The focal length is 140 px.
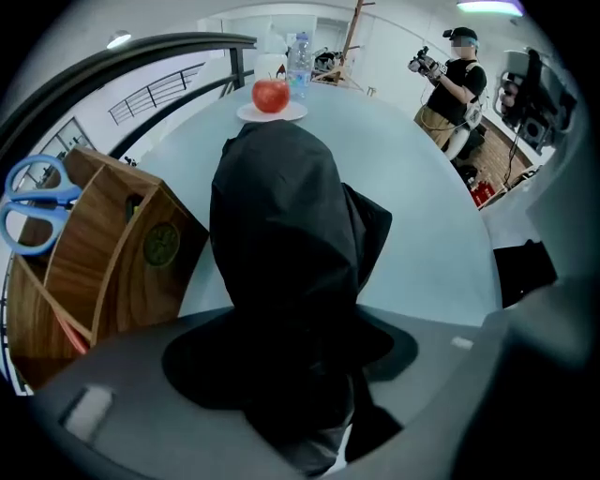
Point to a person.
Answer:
(455,84)

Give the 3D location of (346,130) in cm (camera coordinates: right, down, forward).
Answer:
(10.8, -22.4, 24.4)

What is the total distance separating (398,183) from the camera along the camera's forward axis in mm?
192

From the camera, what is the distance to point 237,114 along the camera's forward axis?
220 mm

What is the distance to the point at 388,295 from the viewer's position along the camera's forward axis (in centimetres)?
12.6

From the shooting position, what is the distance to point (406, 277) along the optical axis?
13.4 centimetres

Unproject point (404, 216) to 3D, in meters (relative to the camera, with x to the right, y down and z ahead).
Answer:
(0.153, -0.029, 0.166)

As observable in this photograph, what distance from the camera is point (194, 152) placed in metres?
0.182

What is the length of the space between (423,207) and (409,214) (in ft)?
0.148

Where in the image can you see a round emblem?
(160, 245)

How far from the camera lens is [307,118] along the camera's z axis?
0.251m

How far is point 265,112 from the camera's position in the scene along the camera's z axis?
0.759ft

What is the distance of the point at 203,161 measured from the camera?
0.565ft

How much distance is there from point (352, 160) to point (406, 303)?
0.694 ft
